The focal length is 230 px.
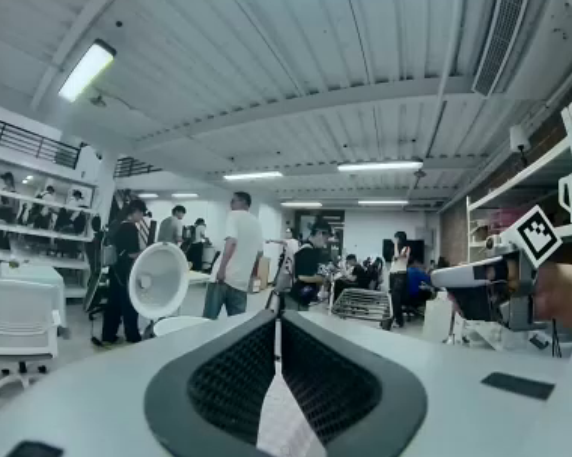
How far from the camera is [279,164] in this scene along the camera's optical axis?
4.38 meters

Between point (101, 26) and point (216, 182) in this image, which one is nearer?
point (101, 26)

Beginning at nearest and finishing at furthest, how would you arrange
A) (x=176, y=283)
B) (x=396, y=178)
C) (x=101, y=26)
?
1. (x=176, y=283)
2. (x=101, y=26)
3. (x=396, y=178)

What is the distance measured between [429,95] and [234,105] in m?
2.18

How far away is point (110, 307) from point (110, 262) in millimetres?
497

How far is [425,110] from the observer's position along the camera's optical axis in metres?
2.25

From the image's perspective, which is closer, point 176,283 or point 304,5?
point 176,283

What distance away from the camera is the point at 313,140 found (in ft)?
10.91

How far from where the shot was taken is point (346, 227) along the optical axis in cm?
518.0

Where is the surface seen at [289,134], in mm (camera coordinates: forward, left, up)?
(3180, -65, 1383)

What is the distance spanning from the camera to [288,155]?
3932mm

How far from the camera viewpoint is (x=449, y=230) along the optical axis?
4817mm

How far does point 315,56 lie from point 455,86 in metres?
1.35

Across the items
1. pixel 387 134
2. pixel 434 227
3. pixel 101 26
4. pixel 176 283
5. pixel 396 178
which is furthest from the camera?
pixel 434 227

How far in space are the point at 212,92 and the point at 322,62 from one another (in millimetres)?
1277

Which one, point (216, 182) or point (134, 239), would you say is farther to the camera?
point (216, 182)

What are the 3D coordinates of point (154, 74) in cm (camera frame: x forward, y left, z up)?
(185.7, 138.8, 160.6)

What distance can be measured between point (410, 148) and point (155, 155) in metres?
4.50

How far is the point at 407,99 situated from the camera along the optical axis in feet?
6.13

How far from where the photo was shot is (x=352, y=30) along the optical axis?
4.446 ft

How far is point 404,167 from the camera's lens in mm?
3108

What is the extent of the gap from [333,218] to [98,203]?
4487 mm

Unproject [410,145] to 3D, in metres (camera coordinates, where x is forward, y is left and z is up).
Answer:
(3.185, -1.954, 1.258)
